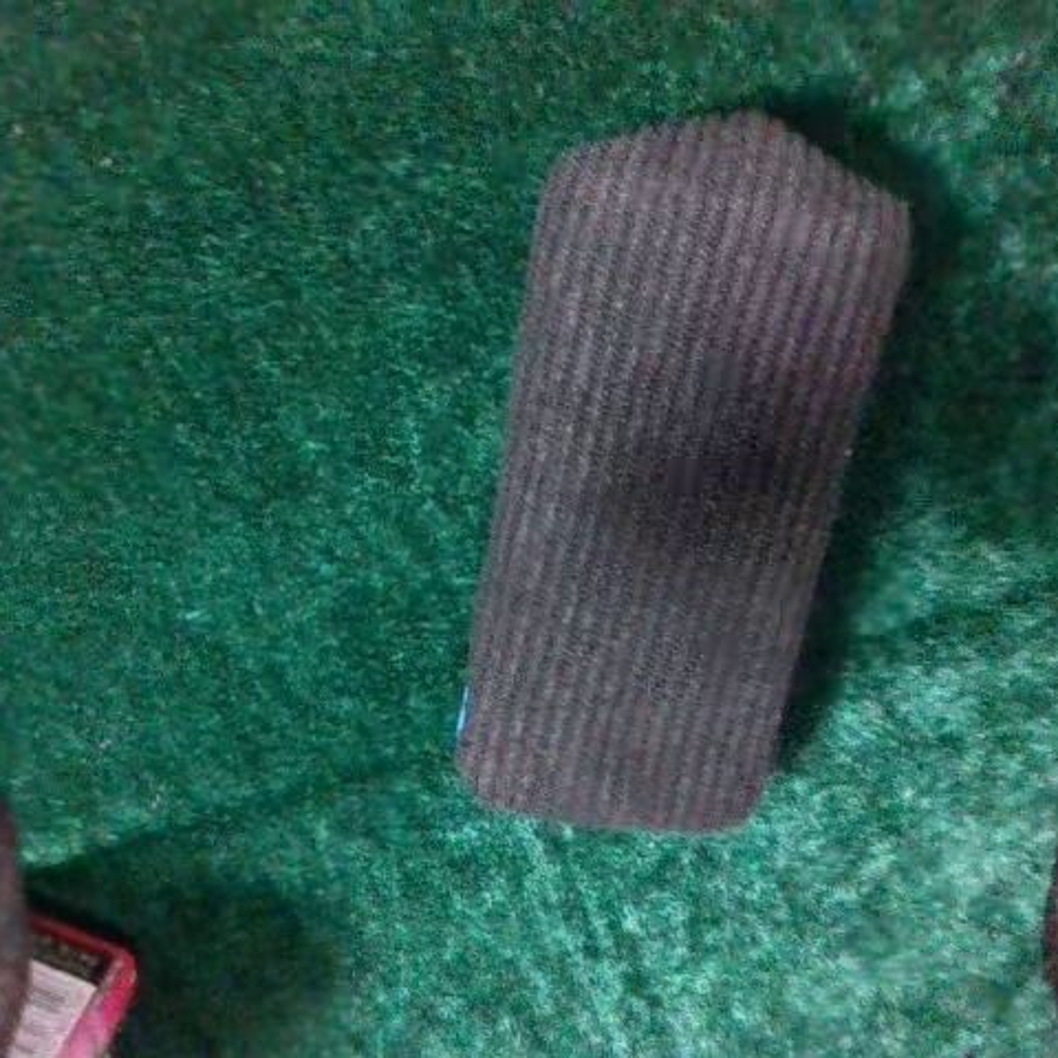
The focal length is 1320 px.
Input: how long the ribbed dark felt at pixel (719,270) in real life
Give it in cm. Roughly is fine.
Output: Around 12 cm, longest side.
Input: Is the width of the ribbed dark felt at pixel (719,270) above 9 cm?
Output: No
